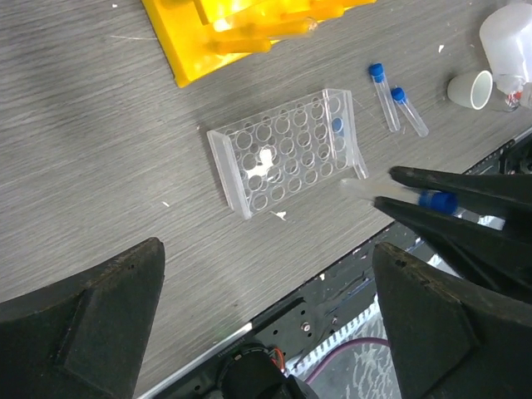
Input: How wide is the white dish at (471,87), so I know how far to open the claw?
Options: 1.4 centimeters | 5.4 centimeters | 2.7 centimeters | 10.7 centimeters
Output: 5.4 centimeters
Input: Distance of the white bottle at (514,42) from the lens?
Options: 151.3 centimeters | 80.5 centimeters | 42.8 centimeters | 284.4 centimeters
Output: 42.8 centimeters
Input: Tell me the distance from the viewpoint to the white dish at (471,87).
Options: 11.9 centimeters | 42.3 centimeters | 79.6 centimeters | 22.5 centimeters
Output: 42.3 centimeters
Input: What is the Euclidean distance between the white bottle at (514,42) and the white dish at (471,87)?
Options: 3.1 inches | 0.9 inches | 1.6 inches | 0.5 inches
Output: 3.1 inches
